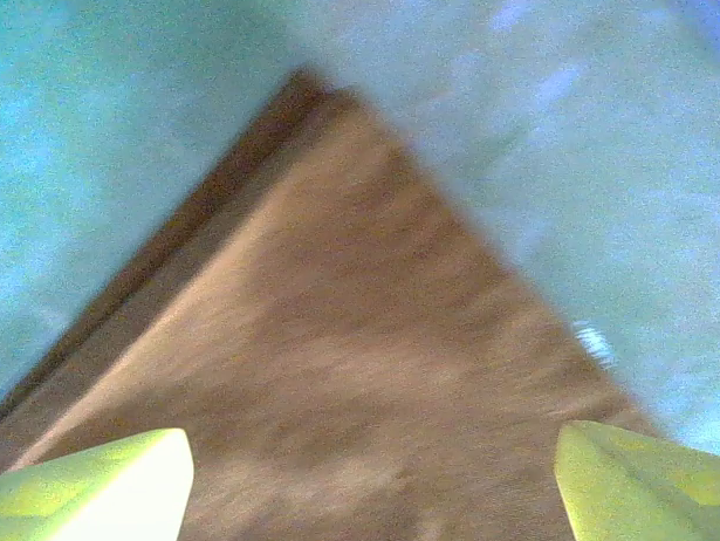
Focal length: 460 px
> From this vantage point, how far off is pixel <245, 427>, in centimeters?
17.0
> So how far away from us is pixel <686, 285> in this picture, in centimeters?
13.9
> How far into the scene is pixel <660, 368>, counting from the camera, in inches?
5.8
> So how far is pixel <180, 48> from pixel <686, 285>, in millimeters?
174
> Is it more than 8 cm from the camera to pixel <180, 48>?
Yes
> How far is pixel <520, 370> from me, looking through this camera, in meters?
0.152
